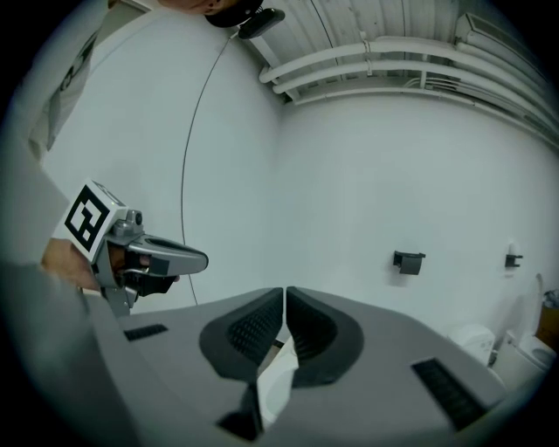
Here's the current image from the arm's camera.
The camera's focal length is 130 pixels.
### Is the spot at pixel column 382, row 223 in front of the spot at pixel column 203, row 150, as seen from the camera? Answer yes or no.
no

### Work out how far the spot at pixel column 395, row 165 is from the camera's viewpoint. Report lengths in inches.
28.7

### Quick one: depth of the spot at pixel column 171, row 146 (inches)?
18.0

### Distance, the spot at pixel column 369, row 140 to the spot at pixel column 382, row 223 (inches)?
25.4

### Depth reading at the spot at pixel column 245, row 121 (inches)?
32.8

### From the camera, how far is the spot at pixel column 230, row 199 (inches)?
32.0

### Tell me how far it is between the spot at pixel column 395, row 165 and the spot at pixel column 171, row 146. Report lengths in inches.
53.2

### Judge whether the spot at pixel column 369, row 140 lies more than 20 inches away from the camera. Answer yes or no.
yes

